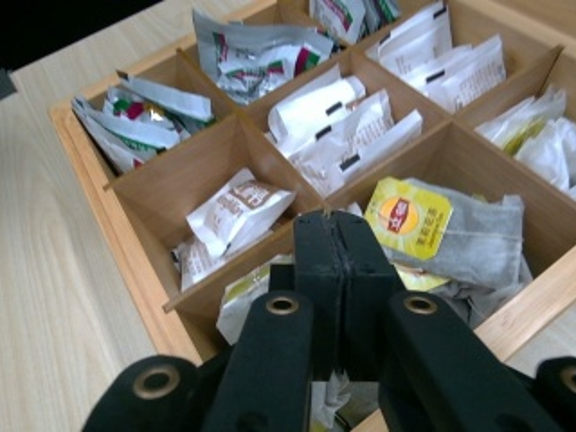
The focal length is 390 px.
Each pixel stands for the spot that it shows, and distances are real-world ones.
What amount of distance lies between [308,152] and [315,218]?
2.94 inches

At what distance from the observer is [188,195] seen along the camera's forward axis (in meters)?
0.21

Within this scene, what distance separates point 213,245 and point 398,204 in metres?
0.08

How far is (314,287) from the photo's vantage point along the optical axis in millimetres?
78

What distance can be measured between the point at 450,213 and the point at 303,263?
99mm

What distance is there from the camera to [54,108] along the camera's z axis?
21.4cm

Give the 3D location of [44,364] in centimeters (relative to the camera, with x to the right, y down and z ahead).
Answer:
(-13.5, 8.2, 21.7)

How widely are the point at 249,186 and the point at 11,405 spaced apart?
0.564 ft

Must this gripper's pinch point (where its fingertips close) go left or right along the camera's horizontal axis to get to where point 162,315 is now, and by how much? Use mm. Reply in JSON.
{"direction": "left", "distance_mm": 55}

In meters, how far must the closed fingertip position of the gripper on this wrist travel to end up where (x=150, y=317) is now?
0.07

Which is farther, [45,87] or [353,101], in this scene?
[45,87]

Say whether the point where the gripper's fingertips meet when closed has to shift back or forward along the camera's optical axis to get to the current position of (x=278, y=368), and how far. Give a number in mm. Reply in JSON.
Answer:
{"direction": "back", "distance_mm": 58}

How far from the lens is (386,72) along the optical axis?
0.620 ft

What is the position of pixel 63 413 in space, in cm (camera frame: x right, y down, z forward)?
(-11.5, 10.2, 20.1)

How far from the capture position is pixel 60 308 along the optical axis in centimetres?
23.4

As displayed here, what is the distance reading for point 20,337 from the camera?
0.23 metres

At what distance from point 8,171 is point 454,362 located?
35.1 centimetres

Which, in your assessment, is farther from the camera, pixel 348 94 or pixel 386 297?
pixel 348 94

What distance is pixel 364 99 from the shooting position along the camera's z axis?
205mm

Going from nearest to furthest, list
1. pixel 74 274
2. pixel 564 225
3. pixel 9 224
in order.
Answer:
pixel 564 225, pixel 74 274, pixel 9 224

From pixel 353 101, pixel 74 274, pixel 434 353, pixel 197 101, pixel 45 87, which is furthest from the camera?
pixel 45 87

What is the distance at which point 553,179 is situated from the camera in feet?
0.48

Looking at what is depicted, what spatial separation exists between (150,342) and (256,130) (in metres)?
0.13

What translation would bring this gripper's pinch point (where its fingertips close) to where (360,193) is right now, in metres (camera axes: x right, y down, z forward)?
(0.020, -0.016, 0.050)

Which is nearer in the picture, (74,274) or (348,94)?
(348,94)

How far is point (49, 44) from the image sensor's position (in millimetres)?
669

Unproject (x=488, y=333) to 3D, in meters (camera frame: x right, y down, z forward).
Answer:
(0.062, 0.037, 0.120)
